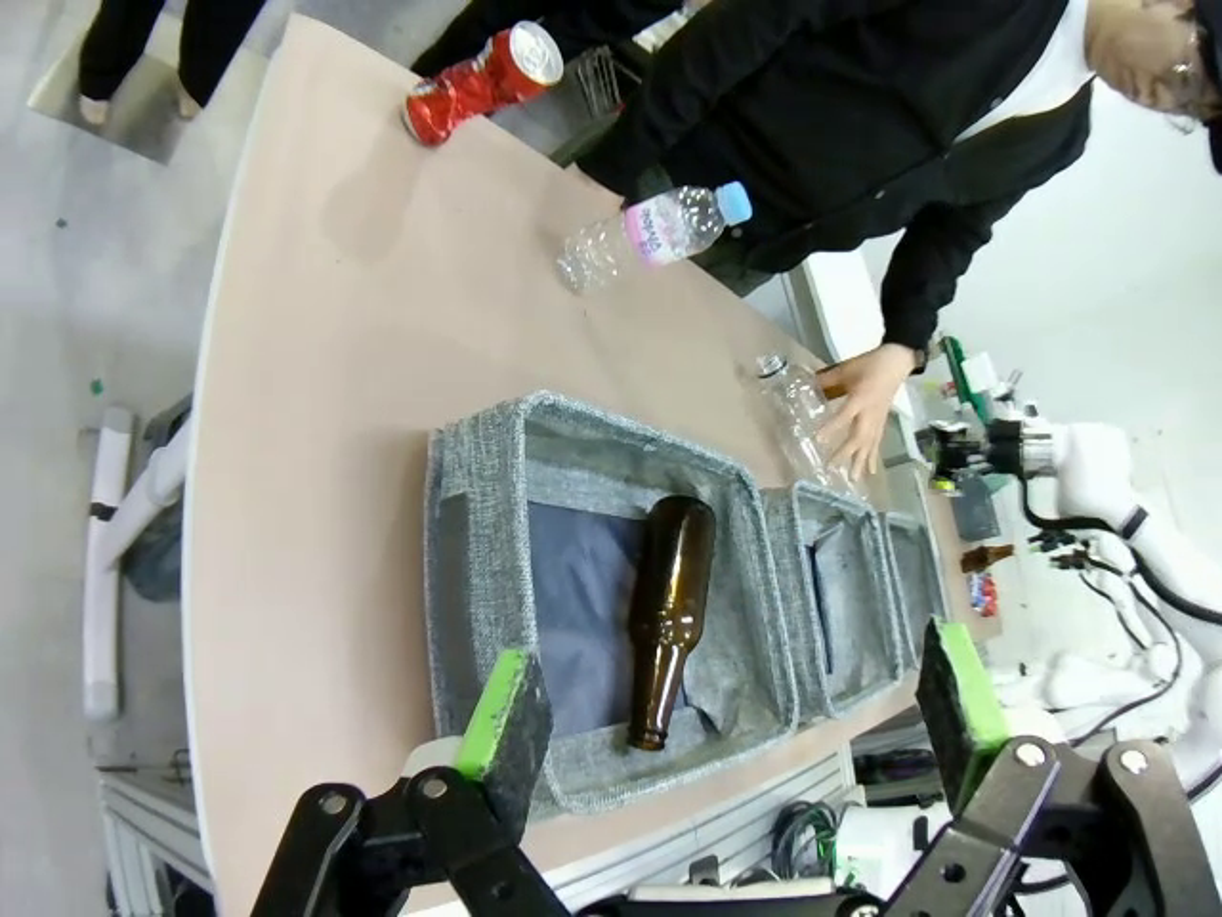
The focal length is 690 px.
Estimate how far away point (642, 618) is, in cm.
48.0
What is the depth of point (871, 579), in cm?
80.4
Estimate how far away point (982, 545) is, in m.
2.392
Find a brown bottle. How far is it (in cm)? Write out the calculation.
Pixel: (671, 612)
Endpoints: (648, 751), (684, 496)
Apparent span = √((684 − 648)² + (751 − 496)²) = 258 px
Real span ≈ 18.6 cm
Distance = focal length × real span ÷ apparent span = 690 × 18.6 ÷ 258 = 49.7 cm
